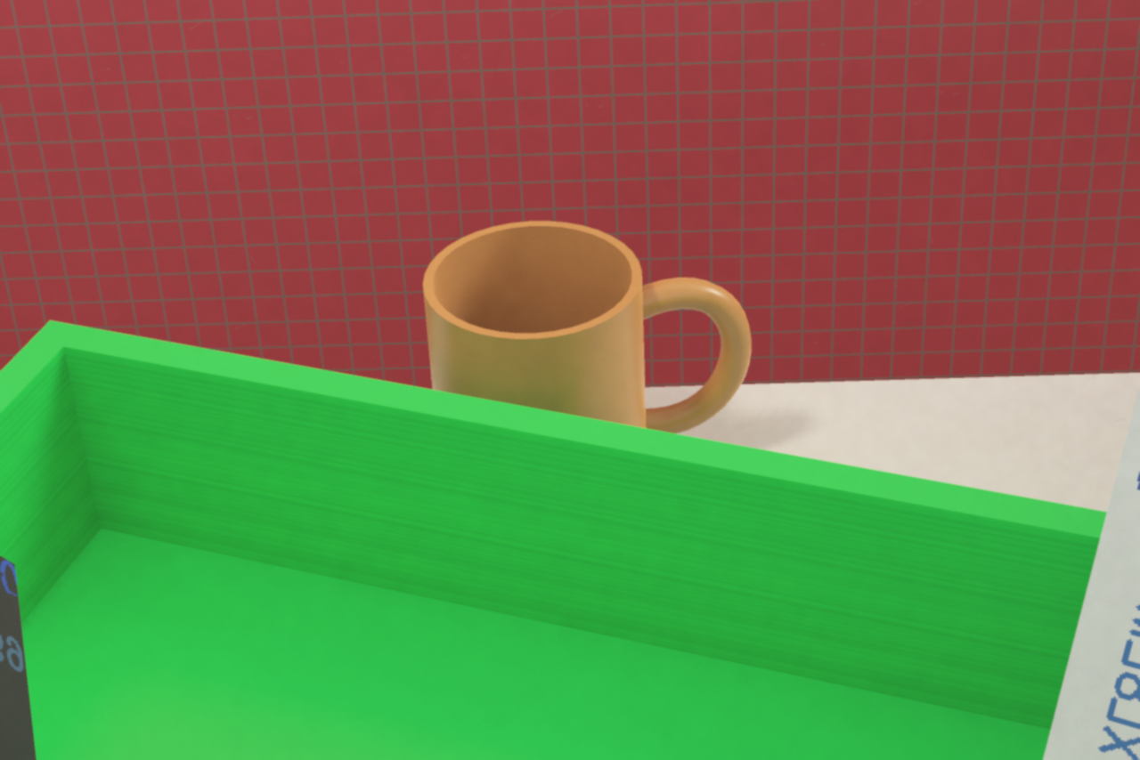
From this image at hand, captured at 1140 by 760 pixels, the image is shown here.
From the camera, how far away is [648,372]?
3.527ft

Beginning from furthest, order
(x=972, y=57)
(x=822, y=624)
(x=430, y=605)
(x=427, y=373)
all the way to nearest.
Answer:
(x=427, y=373)
(x=972, y=57)
(x=430, y=605)
(x=822, y=624)

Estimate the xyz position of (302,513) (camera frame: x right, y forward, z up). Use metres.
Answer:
(-0.083, 0.705, -0.042)

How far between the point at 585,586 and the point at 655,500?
0.044 m

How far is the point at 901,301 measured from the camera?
105.1cm

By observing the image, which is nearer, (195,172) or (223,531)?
(223,531)

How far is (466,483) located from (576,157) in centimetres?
36.0

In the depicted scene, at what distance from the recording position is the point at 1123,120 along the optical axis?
0.996m

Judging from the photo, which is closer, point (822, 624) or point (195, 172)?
point (822, 624)

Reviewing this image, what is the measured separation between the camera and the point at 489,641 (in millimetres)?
689

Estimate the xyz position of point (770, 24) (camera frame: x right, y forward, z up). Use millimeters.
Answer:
(86, 970, 152)

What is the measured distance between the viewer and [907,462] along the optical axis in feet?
2.487

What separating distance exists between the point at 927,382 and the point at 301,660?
249mm

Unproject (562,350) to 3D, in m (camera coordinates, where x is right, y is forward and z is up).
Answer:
(-0.002, 0.682, 0.009)

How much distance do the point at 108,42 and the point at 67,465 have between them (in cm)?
31.7

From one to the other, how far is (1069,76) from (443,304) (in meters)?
0.381

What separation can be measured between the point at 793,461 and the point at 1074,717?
10.32 inches

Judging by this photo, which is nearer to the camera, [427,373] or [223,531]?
[223,531]

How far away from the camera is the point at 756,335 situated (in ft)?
3.485

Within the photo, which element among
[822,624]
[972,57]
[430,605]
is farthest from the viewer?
[972,57]

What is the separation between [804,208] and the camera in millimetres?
1023

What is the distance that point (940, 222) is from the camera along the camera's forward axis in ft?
3.368

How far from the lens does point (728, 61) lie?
981 mm
